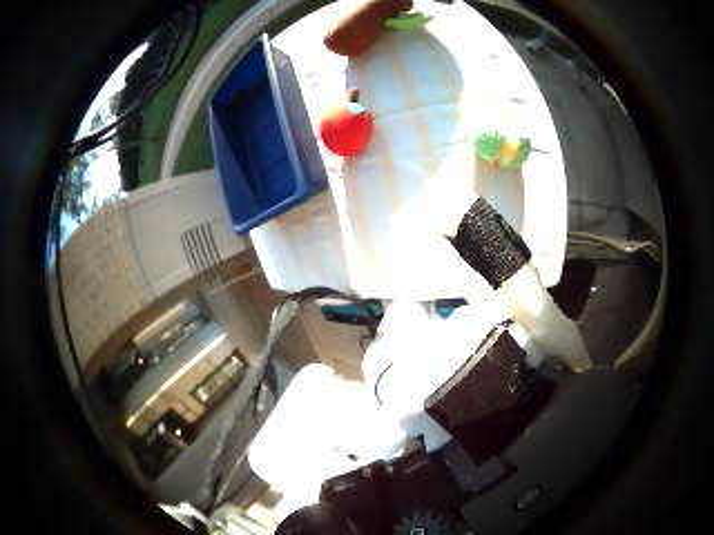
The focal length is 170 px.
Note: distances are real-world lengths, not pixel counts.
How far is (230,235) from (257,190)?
1.263 meters

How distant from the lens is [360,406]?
16.1 cm

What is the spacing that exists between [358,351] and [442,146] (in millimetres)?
2059

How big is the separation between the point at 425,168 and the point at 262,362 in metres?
0.360

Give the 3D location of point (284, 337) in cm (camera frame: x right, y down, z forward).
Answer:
(-119.9, 128.6, 264.4)

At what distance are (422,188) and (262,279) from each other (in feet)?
7.870

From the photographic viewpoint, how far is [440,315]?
370 mm

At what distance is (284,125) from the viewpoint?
181 mm

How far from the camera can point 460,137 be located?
0.175 m

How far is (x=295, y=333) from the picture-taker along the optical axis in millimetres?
2361

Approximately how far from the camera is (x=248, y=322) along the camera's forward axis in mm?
2992

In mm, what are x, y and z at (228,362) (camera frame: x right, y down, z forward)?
(-3166, 2507, 3232)

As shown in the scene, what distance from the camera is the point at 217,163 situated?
0.917ft

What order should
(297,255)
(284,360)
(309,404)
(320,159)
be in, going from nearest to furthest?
1. (309,404)
2. (320,159)
3. (297,255)
4. (284,360)

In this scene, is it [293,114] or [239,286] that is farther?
[239,286]

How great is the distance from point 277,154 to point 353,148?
0.203 metres

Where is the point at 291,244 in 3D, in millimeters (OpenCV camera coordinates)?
(-156, -47, 403)

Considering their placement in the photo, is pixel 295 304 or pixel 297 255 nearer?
pixel 295 304

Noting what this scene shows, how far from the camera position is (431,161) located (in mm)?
209

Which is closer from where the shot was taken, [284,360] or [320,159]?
[320,159]

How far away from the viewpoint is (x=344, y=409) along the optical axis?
0.159 m

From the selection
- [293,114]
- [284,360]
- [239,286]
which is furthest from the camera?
[284,360]

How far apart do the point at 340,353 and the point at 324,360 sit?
0.506 meters
